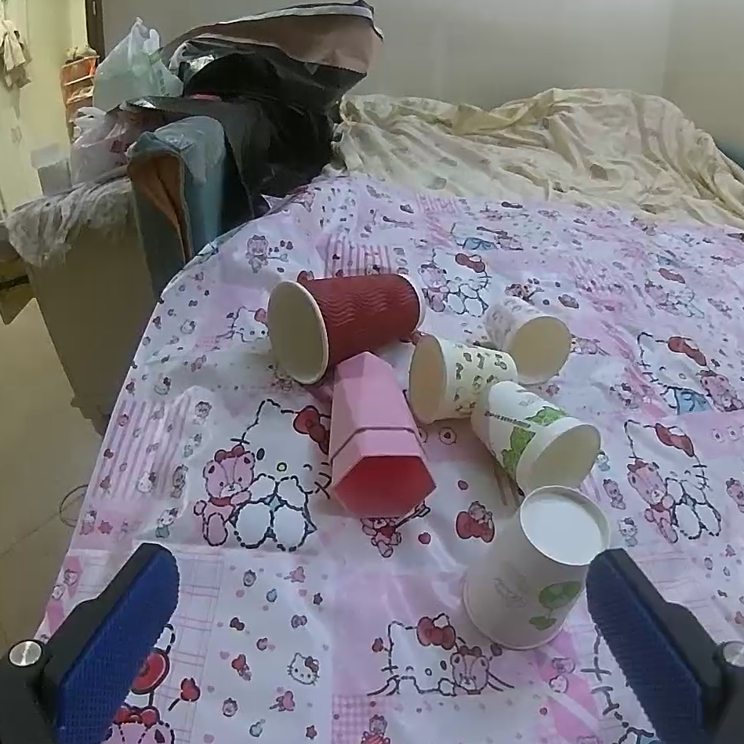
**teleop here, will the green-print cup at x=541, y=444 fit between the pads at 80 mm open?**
Yes

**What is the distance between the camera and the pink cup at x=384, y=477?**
Approx. 303 mm

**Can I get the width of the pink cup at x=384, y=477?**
Approx. 59 mm

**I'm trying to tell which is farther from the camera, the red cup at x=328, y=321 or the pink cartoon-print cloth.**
The red cup

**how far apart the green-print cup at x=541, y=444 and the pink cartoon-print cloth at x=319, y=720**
Approx. 212 mm

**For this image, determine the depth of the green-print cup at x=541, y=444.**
Approx. 300 mm

